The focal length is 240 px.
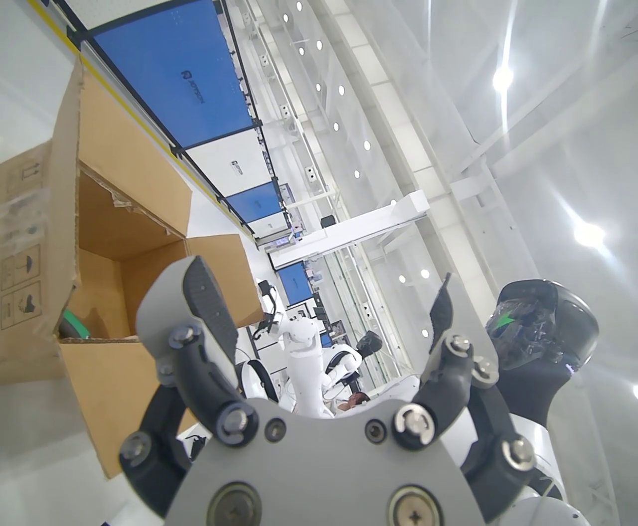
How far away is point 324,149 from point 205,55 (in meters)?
5.305

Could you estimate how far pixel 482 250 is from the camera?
15.002 feet

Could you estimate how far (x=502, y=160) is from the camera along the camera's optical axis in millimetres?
3817

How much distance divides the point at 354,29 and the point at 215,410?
732.4 centimetres

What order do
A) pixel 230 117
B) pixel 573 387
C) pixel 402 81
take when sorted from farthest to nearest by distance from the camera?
pixel 402 81 > pixel 573 387 > pixel 230 117

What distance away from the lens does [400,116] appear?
488.1cm

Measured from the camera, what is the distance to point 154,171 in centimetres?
41.2

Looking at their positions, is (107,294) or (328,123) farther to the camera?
(328,123)

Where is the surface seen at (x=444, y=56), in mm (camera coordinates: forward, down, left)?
(3807, -3526, -2023)

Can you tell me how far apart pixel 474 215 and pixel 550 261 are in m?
1.458

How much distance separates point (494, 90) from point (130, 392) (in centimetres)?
501.2

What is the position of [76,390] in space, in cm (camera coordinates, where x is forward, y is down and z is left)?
(18.3, 10.6, 20.7)

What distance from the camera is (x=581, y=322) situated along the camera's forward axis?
0.394 metres

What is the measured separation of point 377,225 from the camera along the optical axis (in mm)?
5555

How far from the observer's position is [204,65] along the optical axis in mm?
2023

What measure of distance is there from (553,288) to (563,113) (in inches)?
162.35

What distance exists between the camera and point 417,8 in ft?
12.364

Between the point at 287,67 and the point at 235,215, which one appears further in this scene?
the point at 287,67

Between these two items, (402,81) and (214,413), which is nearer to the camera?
(214,413)

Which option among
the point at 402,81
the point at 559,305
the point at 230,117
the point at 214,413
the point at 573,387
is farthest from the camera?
the point at 402,81

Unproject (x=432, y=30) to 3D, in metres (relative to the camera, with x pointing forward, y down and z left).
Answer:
(3.759, -3.968, -1.832)

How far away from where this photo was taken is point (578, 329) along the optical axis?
0.392 meters

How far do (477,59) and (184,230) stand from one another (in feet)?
16.256
